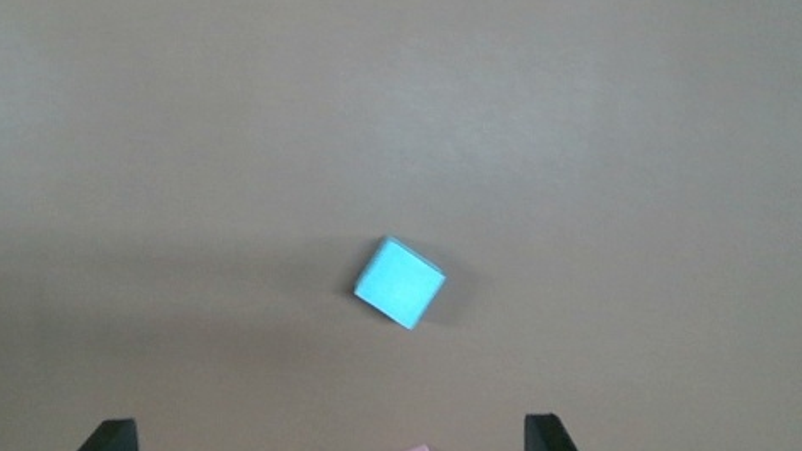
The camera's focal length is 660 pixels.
Q: Need the left-right offset of the teal-blue foam cube at 401,280 wrt the fingertips. I need it in m.
A: 0.037 meters to the right
Q: Along the direction of approach, how far does the teal-blue foam cube at 401,280 lie ahead of the tips, in m?
A: 0.426 meters
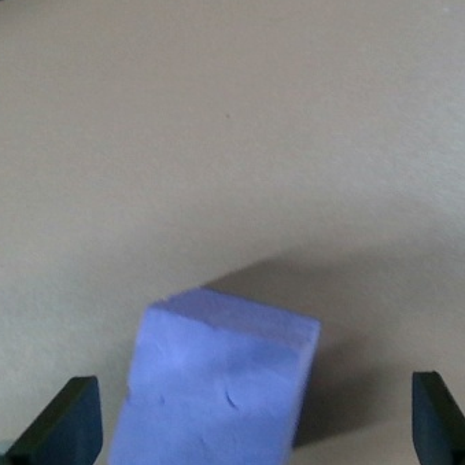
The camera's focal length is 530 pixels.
Q: Need the left-right offset of the purple block at 221,364 wrt the fingertips. I need it in m.
A: 0.014 meters to the left
Q: Along the direction of approach, how far does the purple block at 221,364 lie ahead of the tips, in m?
A: 0.021 meters
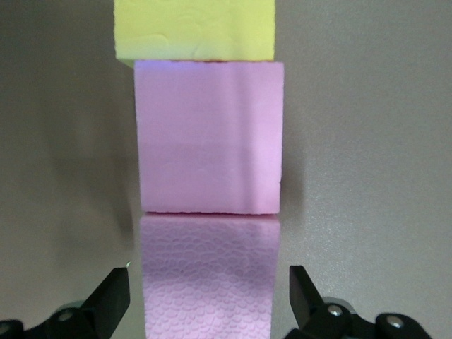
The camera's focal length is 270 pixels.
Q: Need the left-right offset of the yellow block at 160,30 wrt the fingertips. I need it in m.
A: 0.015 meters to the left
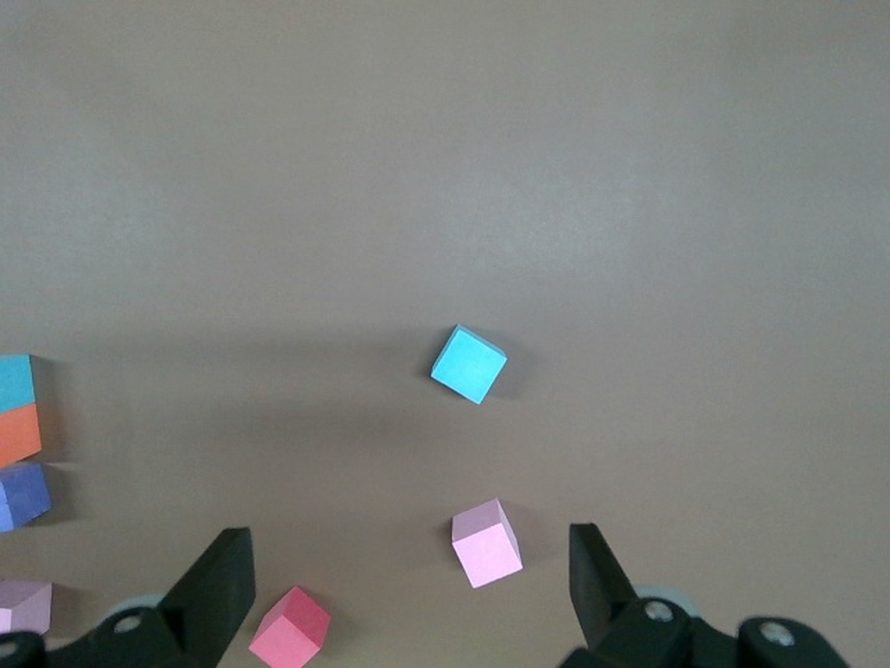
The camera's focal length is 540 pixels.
Q: Need the left-right offset of the teal-blue foam cube at 467,365 wrt the fingertips. I need it in m.
A: 0.035 meters to the right
